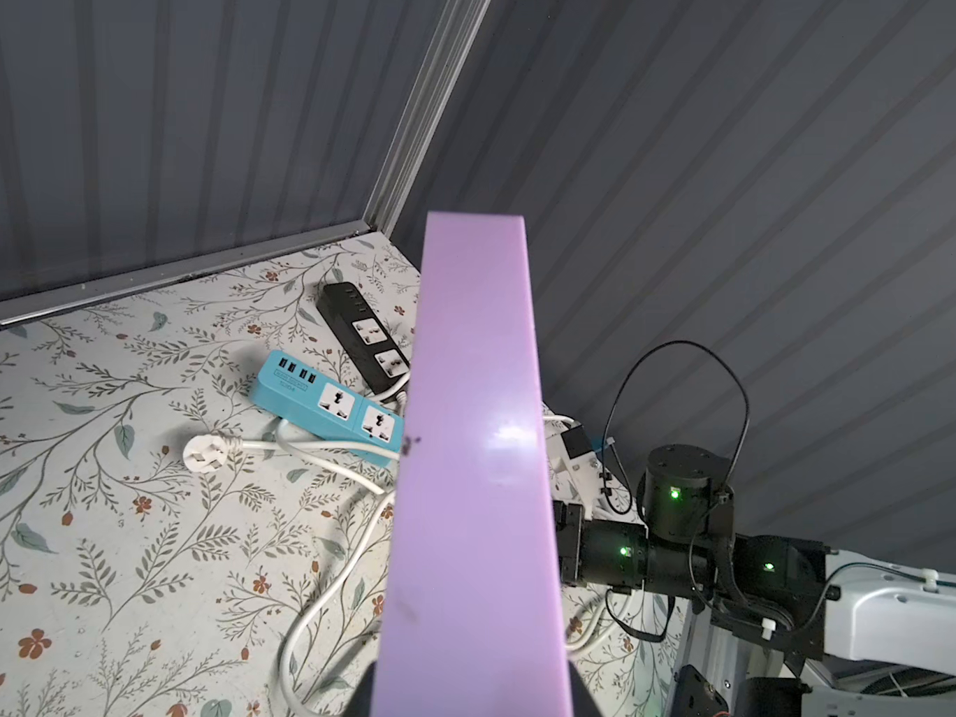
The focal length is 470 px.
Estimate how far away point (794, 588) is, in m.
0.353
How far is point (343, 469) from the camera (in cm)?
48.2
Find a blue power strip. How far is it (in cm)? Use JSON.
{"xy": [310, 400], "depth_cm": 47.6}
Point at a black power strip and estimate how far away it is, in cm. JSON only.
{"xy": [357, 327], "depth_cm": 57.7}
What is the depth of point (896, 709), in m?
0.380
